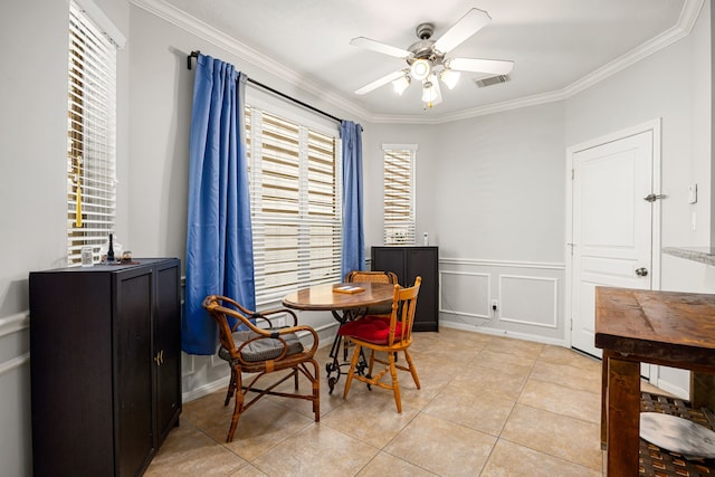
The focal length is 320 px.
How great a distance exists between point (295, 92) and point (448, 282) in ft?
10.0

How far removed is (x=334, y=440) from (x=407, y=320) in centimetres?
94

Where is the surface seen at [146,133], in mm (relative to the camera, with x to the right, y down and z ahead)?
(-1451, -723, 2223)

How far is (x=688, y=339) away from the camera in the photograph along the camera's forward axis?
0.83 metres

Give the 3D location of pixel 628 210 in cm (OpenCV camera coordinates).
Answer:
(255, -26, 303)

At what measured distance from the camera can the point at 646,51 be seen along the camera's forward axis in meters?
2.82

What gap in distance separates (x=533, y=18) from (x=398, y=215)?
2.59m

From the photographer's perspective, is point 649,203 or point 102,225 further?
point 649,203

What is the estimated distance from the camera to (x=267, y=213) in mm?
3068

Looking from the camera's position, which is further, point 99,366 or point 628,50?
point 628,50

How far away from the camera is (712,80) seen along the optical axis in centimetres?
215

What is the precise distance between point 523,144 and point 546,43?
136 cm

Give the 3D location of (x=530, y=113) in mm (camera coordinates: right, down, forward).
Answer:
(2091, -1516, 3908)

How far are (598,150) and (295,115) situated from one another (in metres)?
3.14

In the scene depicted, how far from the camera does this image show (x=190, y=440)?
2006 mm

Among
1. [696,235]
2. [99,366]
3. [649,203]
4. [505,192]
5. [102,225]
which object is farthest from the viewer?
[505,192]

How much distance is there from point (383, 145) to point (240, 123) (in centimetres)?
227

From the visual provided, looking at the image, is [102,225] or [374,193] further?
[374,193]

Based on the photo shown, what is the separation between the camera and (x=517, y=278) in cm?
402

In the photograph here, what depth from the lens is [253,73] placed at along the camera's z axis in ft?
9.61

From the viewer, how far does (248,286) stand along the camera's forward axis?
108 inches

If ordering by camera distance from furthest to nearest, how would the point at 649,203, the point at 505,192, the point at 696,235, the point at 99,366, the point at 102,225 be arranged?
the point at 505,192 → the point at 649,203 → the point at 696,235 → the point at 102,225 → the point at 99,366

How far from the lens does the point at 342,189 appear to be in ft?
12.8
